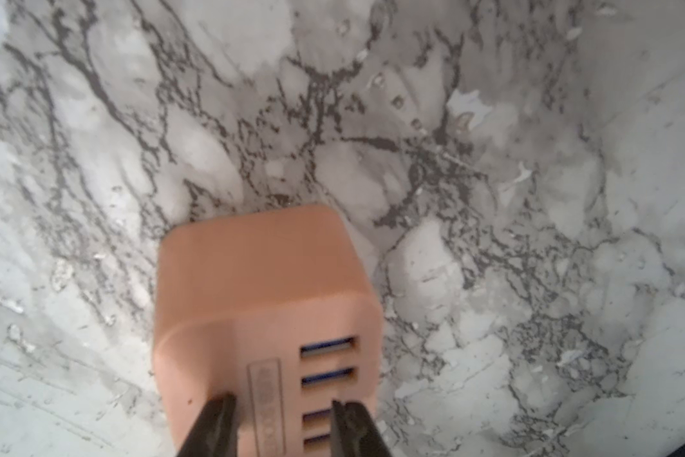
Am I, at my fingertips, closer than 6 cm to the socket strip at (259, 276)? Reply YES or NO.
YES

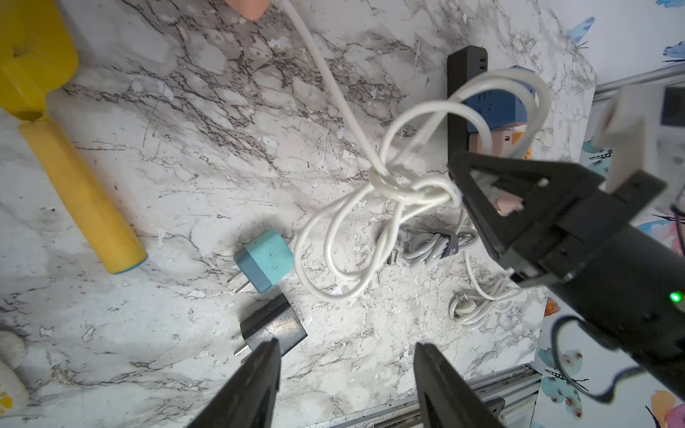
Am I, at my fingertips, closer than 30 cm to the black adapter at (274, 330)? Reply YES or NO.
YES

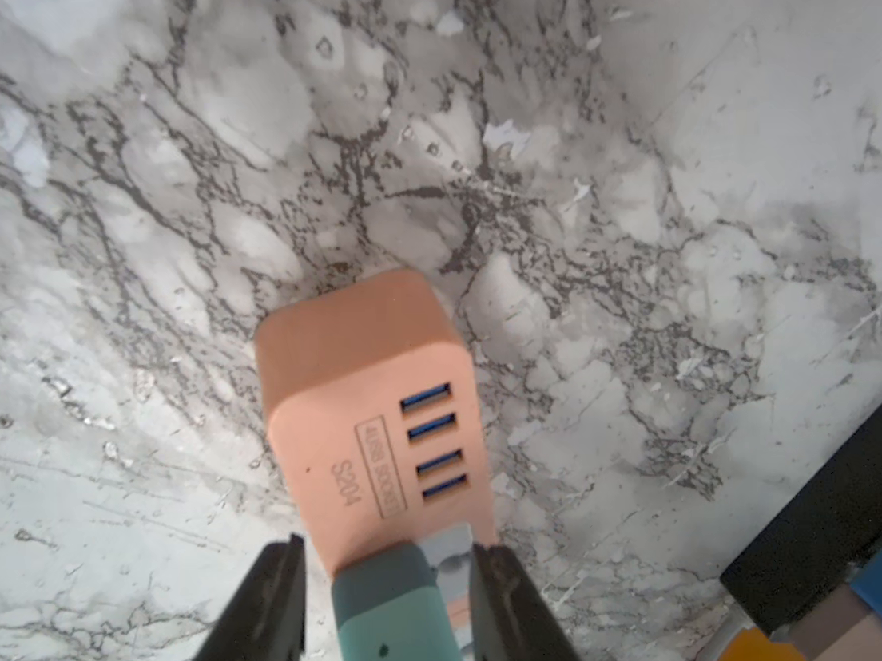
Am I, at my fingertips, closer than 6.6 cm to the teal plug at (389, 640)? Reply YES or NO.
YES

